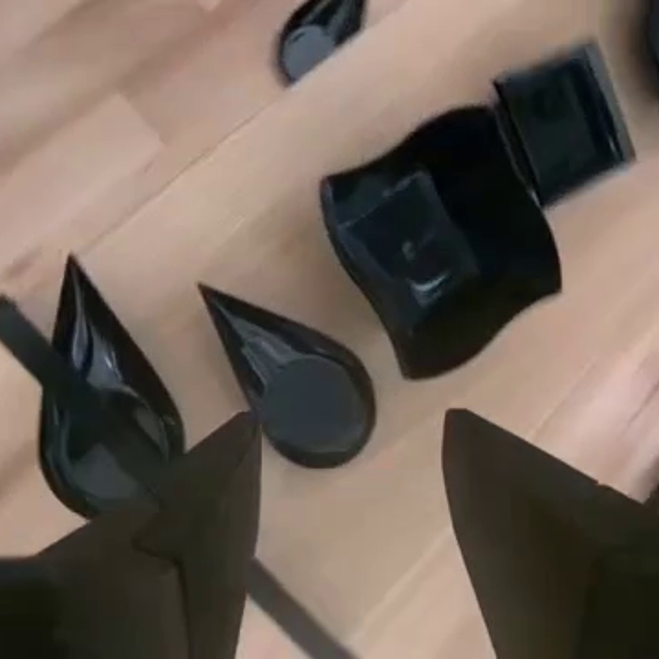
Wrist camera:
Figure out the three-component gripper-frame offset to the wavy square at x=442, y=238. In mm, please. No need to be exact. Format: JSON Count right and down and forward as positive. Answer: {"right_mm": 46, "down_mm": -8, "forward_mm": 141}
